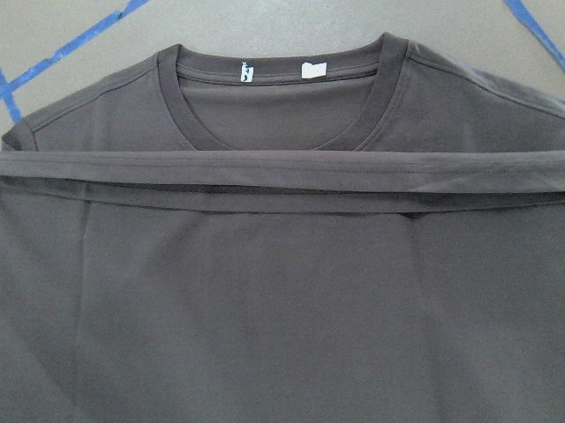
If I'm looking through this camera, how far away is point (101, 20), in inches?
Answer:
About 14.1 in
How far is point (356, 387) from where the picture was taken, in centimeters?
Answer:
About 28.8 cm
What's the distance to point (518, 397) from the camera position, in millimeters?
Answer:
About 272 mm
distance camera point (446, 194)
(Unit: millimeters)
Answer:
About 293 mm
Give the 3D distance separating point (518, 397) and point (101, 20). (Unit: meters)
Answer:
About 0.440 m
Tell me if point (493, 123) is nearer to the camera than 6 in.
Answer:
No
